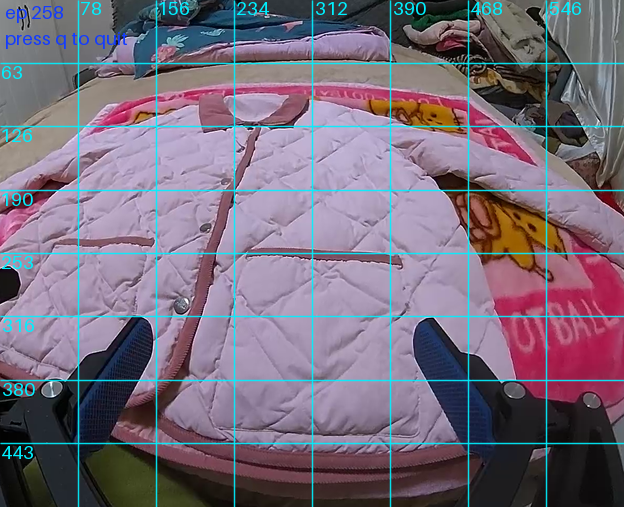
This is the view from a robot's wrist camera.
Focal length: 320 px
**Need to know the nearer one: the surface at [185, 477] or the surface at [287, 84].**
the surface at [185, 477]

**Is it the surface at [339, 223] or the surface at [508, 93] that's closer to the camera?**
the surface at [339, 223]

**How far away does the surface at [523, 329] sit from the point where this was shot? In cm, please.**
about 24.0 cm

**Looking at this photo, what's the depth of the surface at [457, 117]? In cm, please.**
about 61.2 cm

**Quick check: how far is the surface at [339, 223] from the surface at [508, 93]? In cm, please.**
about 175.9 cm

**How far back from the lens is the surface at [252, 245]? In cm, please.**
about 26.8 cm

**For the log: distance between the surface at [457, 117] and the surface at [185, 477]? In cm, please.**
about 75.6 cm

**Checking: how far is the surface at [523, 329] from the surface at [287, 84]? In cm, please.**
about 81.4 cm

